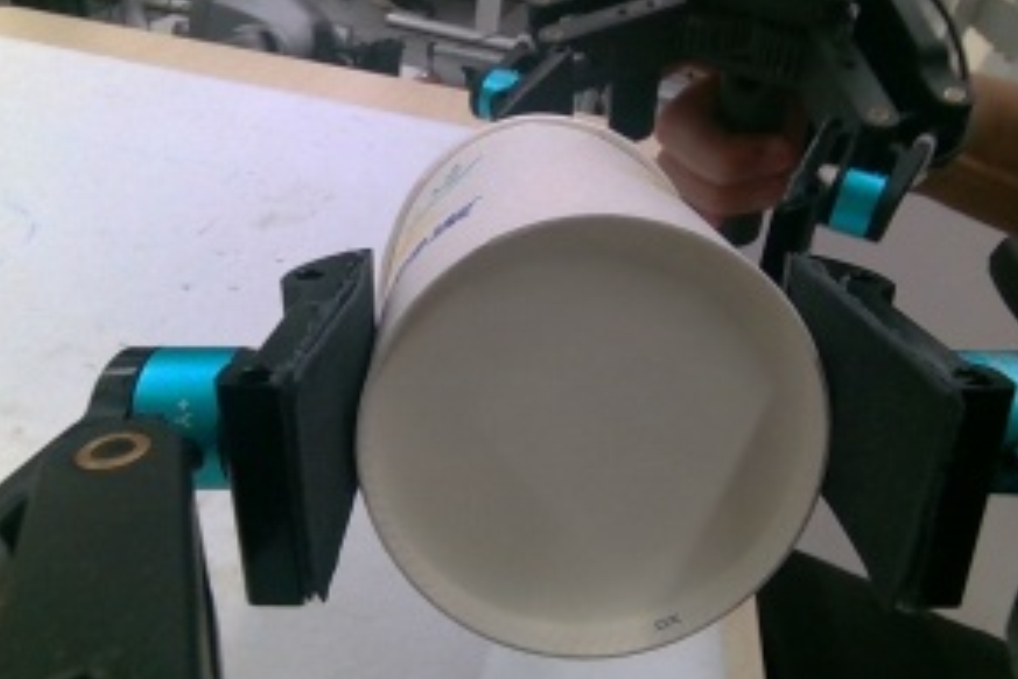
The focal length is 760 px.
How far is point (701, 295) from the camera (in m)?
0.084
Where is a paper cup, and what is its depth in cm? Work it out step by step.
Position in the image: (596, 418)
Edges: (404, 568), (726, 246)
Size in pixels = sqrt((726 - 404)**2 + (568 - 246)**2) = 455 px
Real size ~ 5.2 cm
Depth = focal length * real size / size in pixels = 760 * 5.2 / 455 = 8.7 cm
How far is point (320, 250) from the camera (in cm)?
35.9
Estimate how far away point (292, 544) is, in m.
0.079
